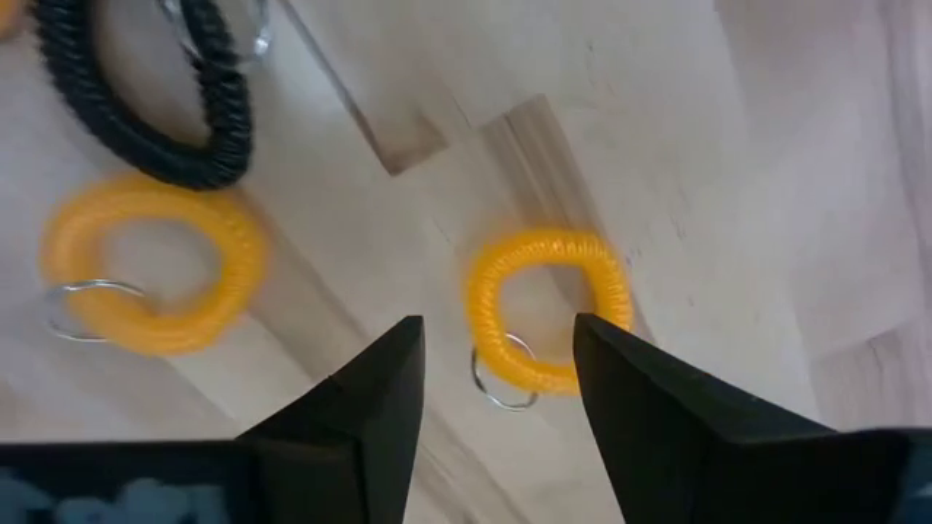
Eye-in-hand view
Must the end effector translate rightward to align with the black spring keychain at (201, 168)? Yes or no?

No.

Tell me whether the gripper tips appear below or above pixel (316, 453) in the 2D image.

Above.

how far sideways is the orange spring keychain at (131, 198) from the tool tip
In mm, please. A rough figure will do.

Left: 93 mm.

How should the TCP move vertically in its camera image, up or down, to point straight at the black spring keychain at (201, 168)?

Up.

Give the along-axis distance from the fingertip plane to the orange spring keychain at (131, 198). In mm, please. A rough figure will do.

18 mm.

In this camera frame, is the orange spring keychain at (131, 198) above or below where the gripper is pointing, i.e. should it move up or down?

Up.

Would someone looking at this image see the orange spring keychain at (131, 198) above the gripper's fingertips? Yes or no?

Yes.

